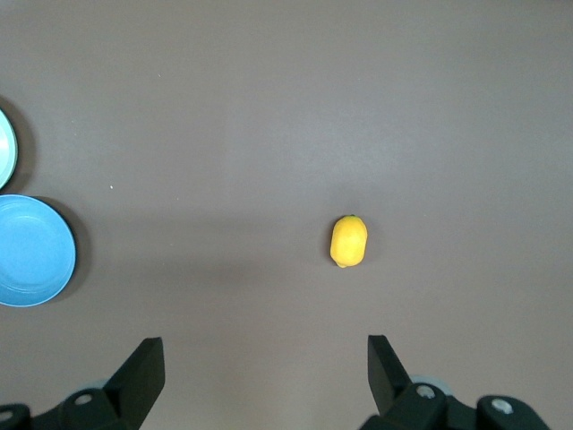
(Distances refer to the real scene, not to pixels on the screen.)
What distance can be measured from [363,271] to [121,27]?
595 mm

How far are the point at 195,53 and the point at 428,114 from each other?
413 mm

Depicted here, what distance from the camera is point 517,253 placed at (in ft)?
2.070

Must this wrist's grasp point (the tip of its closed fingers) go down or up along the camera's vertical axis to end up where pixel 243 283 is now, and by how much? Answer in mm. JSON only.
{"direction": "down", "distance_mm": 63}

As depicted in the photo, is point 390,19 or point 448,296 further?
point 448,296

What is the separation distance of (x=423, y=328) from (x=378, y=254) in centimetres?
16.8

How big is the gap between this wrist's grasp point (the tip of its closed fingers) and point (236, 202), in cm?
46.6

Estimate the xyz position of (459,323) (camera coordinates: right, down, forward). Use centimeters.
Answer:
(32.1, 20.2, 64.6)

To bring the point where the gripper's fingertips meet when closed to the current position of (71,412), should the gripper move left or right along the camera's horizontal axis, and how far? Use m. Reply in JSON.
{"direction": "left", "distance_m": 0.051}

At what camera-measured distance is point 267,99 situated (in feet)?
1.949

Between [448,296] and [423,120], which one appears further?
[448,296]

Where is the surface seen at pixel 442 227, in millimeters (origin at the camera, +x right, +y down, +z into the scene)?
(278, 19, 624)

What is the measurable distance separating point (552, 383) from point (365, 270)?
43.2cm

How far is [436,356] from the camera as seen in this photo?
653mm

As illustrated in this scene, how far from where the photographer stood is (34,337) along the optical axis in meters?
0.640

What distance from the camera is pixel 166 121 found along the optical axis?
59.7 cm

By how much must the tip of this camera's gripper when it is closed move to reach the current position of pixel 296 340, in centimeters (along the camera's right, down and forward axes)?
(2.6, 17.3, 48.3)

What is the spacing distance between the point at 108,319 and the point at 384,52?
68.6cm

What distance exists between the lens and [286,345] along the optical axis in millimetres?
647

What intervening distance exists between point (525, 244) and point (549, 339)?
0.195m

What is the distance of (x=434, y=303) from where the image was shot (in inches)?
25.21

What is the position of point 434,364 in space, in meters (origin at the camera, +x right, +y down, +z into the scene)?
(0.278, 0.281, 0.655)

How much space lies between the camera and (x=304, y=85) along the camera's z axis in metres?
0.592

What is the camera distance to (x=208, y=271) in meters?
0.629
